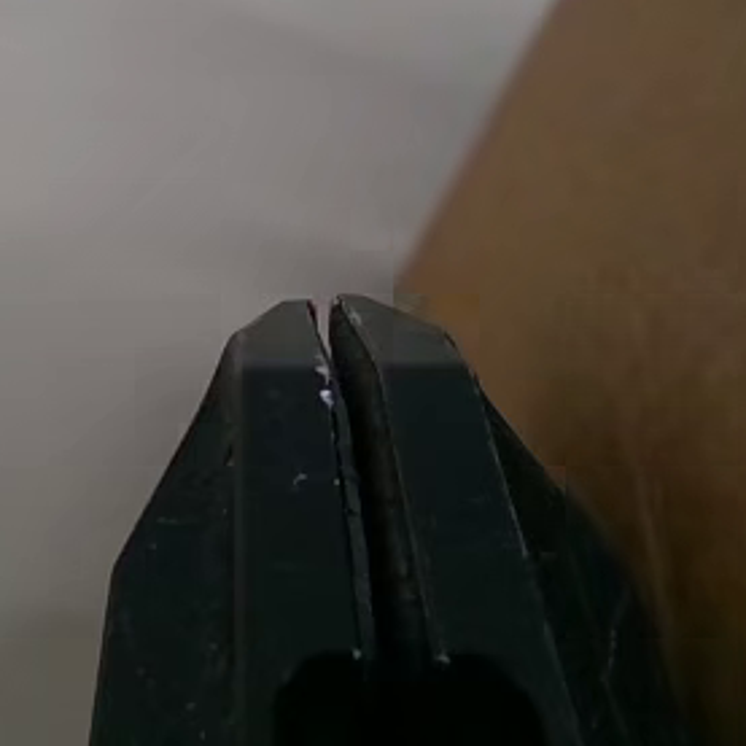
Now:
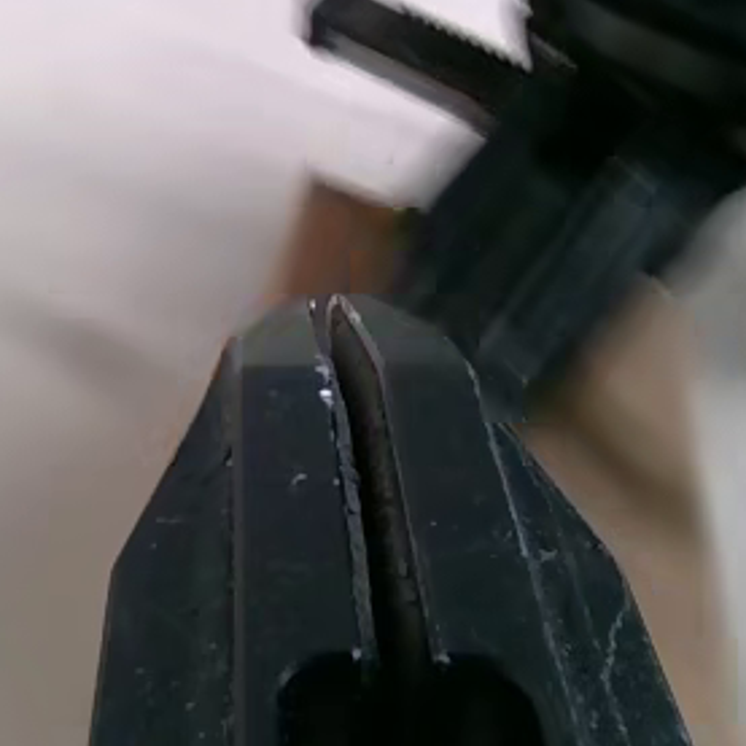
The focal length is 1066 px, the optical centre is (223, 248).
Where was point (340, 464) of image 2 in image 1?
on the gripper
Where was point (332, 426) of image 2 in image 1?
on the gripper
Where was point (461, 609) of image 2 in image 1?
on the gripper
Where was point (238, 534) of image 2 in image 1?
on the gripper
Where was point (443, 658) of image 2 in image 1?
on the gripper
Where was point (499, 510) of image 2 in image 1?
on the gripper
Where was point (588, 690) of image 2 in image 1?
on the gripper
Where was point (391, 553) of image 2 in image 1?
on the gripper
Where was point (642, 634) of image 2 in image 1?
on the gripper
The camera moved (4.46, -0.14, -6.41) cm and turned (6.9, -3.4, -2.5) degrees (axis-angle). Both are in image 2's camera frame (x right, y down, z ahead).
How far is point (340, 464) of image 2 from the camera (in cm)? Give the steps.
Same point in image 1: it moves with the camera, so can't triangulate
Depth by eye ≈ 6.7 cm
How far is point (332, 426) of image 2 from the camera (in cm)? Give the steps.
Same point in image 1: it moves with the camera, so can't triangulate
Depth by eye ≈ 7.0 cm
